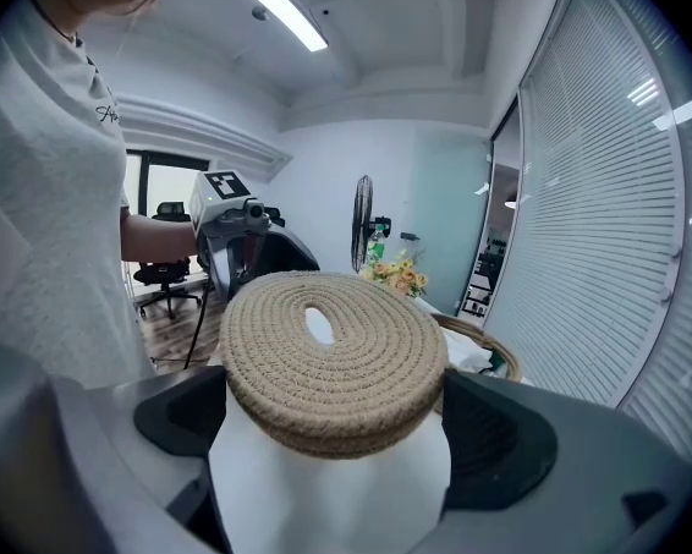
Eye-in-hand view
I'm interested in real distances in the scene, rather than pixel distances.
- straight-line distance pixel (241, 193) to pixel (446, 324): 41 cm
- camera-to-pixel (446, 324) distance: 33 cm
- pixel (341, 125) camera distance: 211 cm
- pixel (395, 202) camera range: 208 cm
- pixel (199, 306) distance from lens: 168 cm
